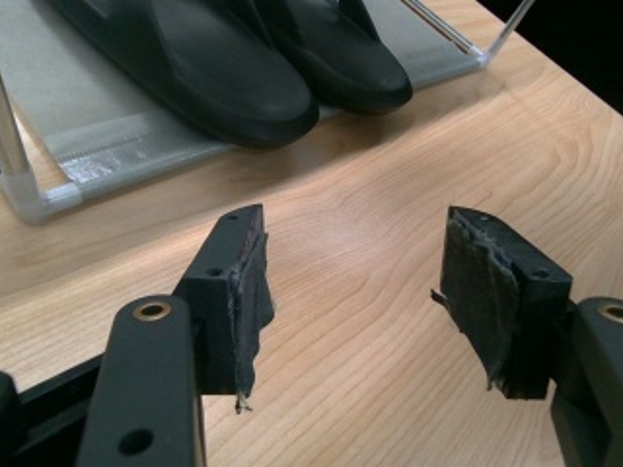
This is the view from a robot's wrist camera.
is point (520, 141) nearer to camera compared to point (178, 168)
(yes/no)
no
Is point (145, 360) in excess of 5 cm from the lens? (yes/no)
yes
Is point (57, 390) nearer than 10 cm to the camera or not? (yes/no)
yes
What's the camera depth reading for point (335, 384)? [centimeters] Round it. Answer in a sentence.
The camera depth at point (335, 384) is 20 cm.
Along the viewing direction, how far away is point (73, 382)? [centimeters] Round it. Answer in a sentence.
Judging by eye, point (73, 382) is 7 cm from the camera.
